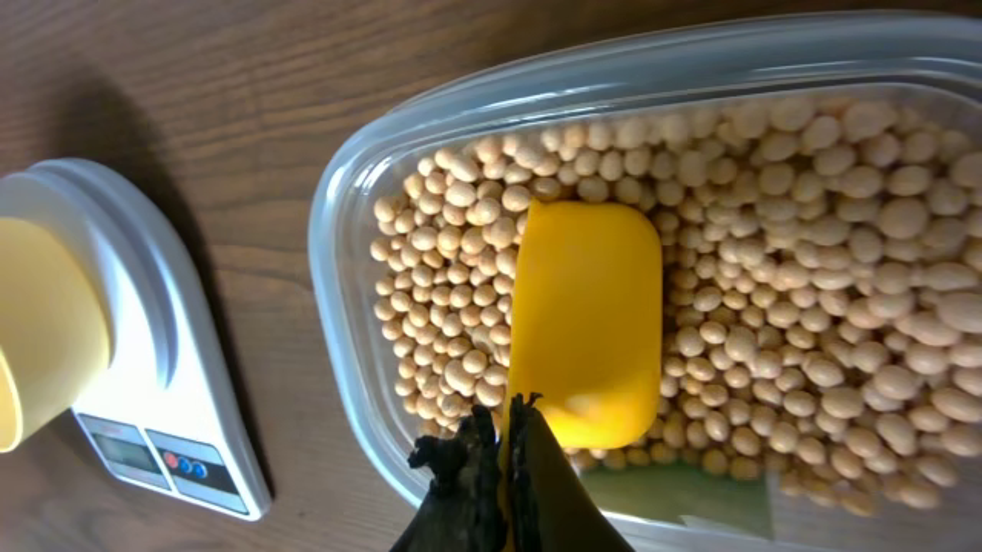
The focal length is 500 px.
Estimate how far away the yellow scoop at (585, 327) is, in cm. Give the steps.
True span ≈ 5.6 cm
Edges: (581, 447), (591, 204)
Apparent span = √((591 − 581)² + (447 − 204)²) = 243 px
Depth = focal length × true span ÷ apparent span = 500 × 5.6 ÷ 243 = 11.5 cm
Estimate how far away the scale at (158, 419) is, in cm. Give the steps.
True span ≈ 21.9 cm
Edges: (67, 160), (194, 503)
Apparent span = √((194 − 67)² + (503 − 160)²) = 366 px
Depth = focal length × true span ÷ apparent span = 500 × 21.9 ÷ 366 = 29.9 cm
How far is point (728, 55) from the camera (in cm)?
8.6
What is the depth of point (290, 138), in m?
0.216
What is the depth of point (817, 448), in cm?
11.6
